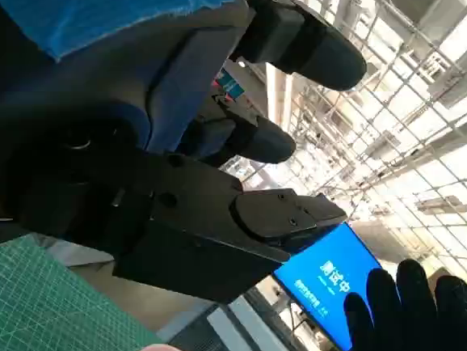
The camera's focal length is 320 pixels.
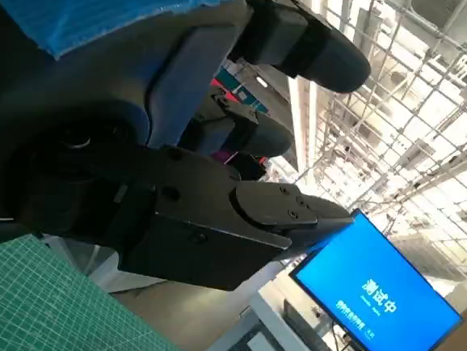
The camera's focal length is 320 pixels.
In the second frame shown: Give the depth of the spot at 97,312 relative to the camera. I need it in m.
Looks like 0.43 meters.
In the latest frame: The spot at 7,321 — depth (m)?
0.31 meters from the camera.
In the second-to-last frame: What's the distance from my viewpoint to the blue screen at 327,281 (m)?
About 1.26 meters.
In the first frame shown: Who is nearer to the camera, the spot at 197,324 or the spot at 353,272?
Pretty sure it's the spot at 197,324.
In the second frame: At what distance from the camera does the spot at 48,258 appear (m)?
About 0.43 meters.
